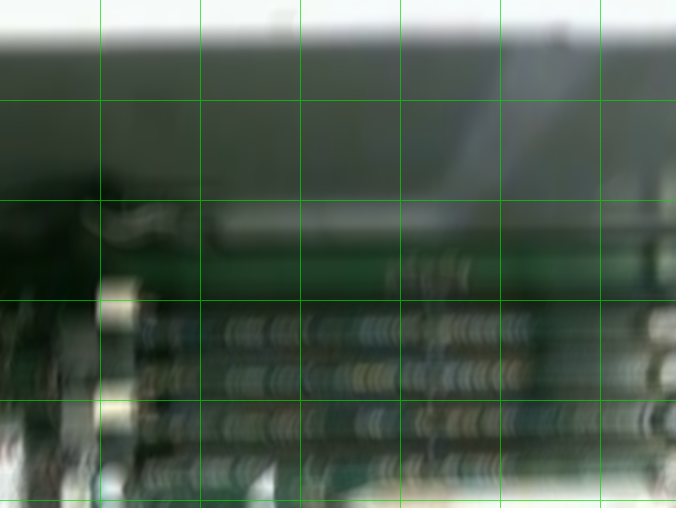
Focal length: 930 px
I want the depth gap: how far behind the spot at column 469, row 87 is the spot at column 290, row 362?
About 0.092 m.

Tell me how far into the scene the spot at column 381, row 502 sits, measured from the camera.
About 0.195 m.

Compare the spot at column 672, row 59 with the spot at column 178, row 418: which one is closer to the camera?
The spot at column 672, row 59.

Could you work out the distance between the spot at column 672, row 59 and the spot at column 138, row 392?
About 0.135 m.

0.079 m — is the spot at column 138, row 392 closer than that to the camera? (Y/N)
N.

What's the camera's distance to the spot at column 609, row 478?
About 0.195 m.

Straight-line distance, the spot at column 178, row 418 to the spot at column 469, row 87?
About 0.115 m.

